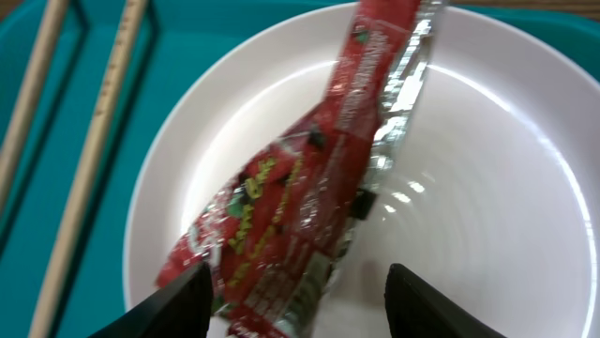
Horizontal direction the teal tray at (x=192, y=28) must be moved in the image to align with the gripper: right.
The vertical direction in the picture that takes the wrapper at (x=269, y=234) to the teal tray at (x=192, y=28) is up.
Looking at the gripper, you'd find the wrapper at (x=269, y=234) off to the left in this shot.
